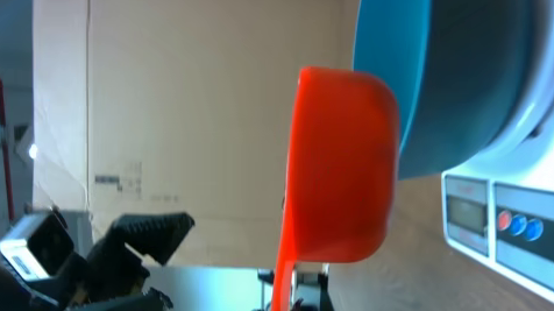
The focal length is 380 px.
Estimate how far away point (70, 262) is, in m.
0.33
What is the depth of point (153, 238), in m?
0.38
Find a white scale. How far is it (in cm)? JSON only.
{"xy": [526, 196], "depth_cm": 22.3}
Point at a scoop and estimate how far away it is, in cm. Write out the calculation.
Pixel: (342, 155)
Opposite edges: (283, 216), (386, 228)
Size in the image = √((386 − 283)² + (228 − 216)²) = 104 px
Actual size ≈ 2.7 cm
Distance = focal length × actual size / size in the image = 380 × 2.7 / 104 = 9.9 cm
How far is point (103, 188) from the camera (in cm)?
103.6
